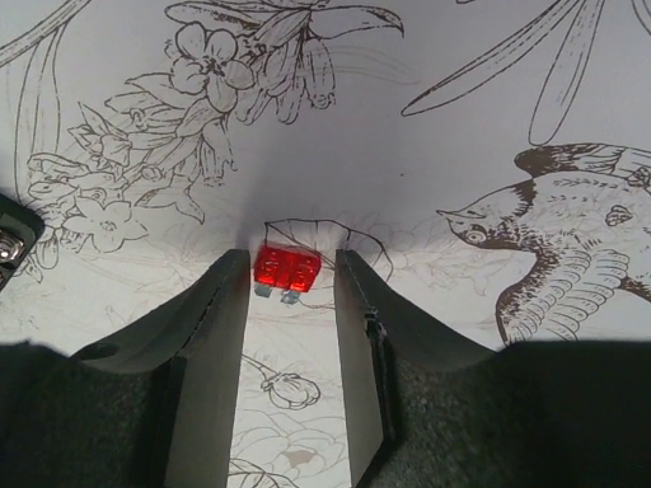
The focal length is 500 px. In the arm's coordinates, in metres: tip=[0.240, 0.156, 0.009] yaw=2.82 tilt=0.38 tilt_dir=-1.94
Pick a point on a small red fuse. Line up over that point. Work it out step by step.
Small red fuse: at (285, 267)
Where the gripper would land: (280, 261)
Offset right in the picture: about 0.002 m
Offset up in the picture: about -0.003 m
Picture right, in the arm's axes = (cos(yaw), sin(yaw)) = (cos(2.82), sin(2.82)) = (-0.949, 0.316)
Picture up, in the arm's axes = (-sin(yaw), cos(yaw)) = (-0.316, -0.949)
Move = offset right * picture right + offset up * picture up = 0.002 * (-0.949, 0.316) + (-0.003) * (-0.316, -0.949) = (-0.001, 0.003) m
New position = tip + move = (0.240, 0.156) + (-0.001, 0.003) = (0.239, 0.159) m
Length of the move = sqrt((-0.001)^2 + 0.003^2) = 0.003 m
Lined up already (within 0.02 m)? 0.003 < 0.02, so yes
